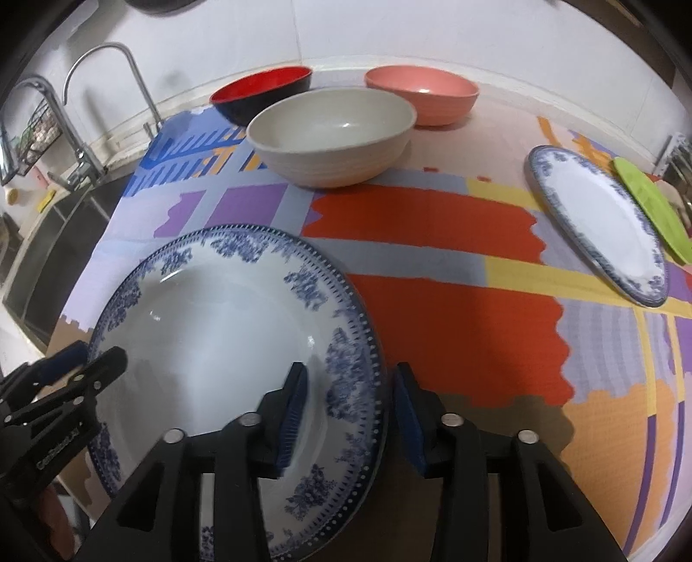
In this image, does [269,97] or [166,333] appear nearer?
[166,333]

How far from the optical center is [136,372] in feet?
0.408

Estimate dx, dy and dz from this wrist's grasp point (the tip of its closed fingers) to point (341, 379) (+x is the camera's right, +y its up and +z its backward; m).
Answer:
(-0.005, 0.000, 0.015)

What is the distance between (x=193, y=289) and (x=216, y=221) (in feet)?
0.216

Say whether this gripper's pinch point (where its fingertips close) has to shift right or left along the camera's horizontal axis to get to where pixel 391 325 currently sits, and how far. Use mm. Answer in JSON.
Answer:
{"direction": "right", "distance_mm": 20}

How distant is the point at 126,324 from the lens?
0.443 ft

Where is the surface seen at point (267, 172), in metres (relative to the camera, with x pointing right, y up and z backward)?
(-0.072, 0.110, -0.209)

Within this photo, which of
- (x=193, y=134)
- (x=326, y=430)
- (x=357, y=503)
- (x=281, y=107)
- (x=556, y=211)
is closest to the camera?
(x=357, y=503)

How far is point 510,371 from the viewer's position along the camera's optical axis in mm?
120

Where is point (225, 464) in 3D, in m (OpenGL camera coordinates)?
(-0.033, -0.045, -0.056)

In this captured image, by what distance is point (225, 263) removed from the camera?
0.503ft

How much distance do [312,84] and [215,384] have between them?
0.385 m

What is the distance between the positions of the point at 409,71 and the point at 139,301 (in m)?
0.365

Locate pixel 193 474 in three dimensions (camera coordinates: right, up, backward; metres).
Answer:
(-0.049, -0.055, -0.059)

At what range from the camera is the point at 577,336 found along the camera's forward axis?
12.3 cm

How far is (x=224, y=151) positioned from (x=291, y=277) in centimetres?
20.9

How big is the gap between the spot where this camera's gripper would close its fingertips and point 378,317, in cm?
3.1

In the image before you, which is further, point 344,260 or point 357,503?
point 344,260

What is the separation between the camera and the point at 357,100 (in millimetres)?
189

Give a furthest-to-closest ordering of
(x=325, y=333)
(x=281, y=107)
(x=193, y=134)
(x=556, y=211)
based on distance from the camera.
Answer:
(x=193, y=134), (x=281, y=107), (x=556, y=211), (x=325, y=333)

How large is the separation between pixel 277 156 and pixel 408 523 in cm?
21.1

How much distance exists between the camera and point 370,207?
0.178 metres

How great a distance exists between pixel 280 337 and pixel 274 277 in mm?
35

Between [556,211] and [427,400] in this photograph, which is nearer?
[427,400]

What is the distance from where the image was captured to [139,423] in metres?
0.110

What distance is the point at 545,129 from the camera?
0.241m

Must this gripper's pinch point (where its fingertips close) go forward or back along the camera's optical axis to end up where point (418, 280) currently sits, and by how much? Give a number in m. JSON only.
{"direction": "forward", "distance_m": 0.019}
